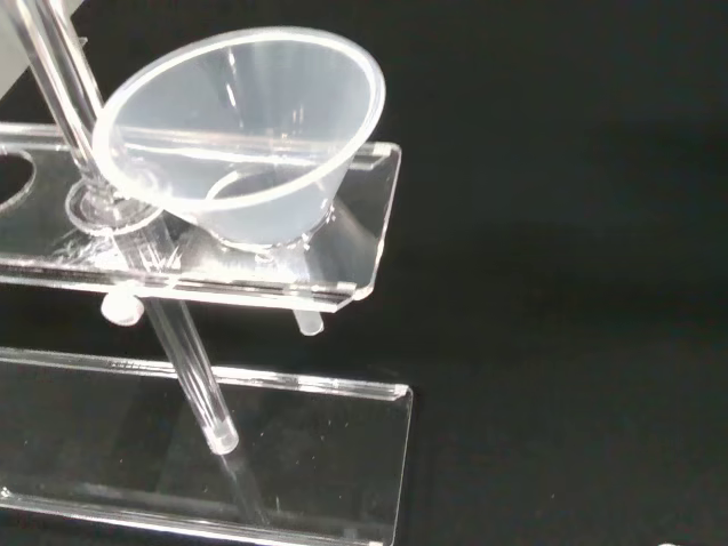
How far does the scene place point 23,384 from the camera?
42.5 centimetres

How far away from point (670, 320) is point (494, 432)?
0.138 meters

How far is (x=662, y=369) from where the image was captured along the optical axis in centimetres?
40.6

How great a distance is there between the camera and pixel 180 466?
1.243ft

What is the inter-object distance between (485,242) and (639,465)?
0.597 ft

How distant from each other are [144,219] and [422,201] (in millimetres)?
304

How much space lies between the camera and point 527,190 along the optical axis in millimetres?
524

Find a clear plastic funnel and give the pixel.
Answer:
(245, 125)

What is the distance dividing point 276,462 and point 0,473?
15.1 cm

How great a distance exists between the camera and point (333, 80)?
23.3 centimetres

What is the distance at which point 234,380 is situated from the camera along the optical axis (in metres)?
0.416

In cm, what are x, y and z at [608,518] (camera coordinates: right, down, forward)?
(12.1, 12.1, 34.7)

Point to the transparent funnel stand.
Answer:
[170,256]

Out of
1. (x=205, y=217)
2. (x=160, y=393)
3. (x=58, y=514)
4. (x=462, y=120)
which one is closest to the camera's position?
(x=205, y=217)

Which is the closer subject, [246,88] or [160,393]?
[246,88]

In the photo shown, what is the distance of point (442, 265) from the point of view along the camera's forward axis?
0.474m

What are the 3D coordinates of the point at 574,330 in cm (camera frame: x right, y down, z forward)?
(12.9, 3.5, 42.9)

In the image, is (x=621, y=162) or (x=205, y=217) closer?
(x=205, y=217)

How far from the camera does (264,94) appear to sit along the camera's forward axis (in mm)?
250
